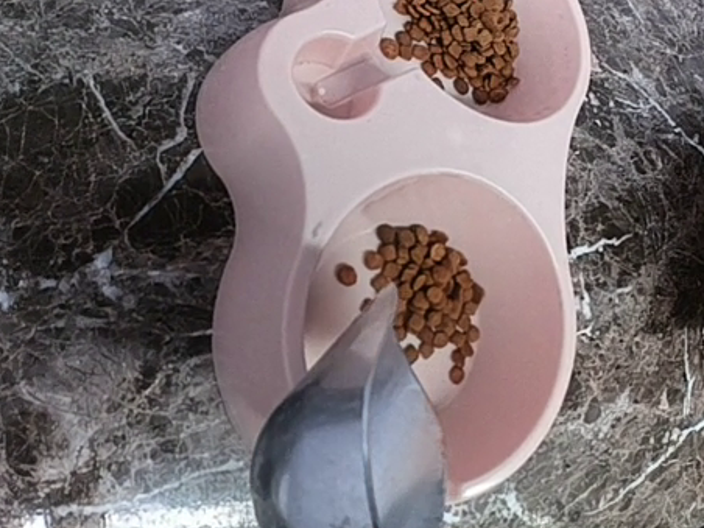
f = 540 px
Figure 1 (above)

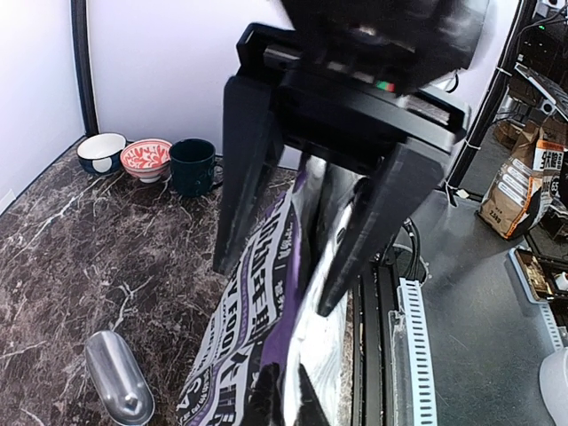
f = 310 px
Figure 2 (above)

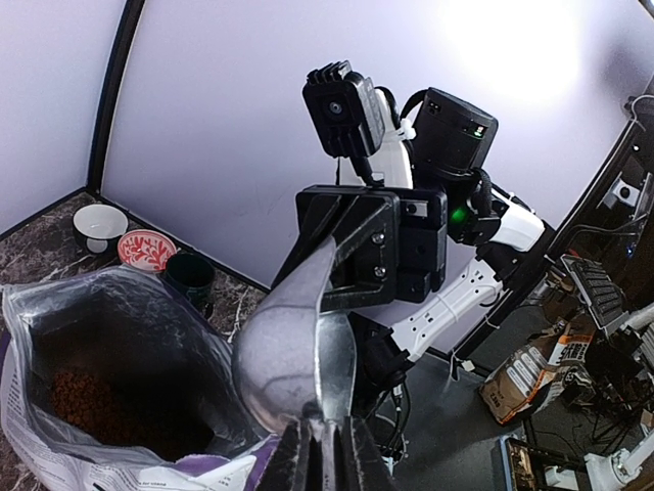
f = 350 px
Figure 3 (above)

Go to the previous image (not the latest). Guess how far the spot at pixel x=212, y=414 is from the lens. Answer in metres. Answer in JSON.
{"estimate_m": 0.143}

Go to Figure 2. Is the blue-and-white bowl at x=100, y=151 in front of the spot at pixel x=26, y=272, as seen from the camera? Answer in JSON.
{"estimate": false}

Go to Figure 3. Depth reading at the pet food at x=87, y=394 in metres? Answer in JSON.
{"estimate_m": 0.296}

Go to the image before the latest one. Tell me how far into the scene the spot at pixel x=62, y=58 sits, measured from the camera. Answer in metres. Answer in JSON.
{"estimate_m": 0.559}

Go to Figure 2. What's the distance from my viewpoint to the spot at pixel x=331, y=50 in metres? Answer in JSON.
{"estimate_m": 0.099}

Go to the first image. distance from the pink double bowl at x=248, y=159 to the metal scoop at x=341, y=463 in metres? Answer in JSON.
{"estimate_m": 0.130}

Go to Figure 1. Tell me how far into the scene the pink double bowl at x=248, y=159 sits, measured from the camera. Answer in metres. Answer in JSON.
{"estimate_m": 0.194}

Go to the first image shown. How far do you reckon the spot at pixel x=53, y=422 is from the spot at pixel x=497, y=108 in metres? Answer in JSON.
{"estimate_m": 0.250}

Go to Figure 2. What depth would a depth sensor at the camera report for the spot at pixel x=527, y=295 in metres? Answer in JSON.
{"estimate_m": 0.486}

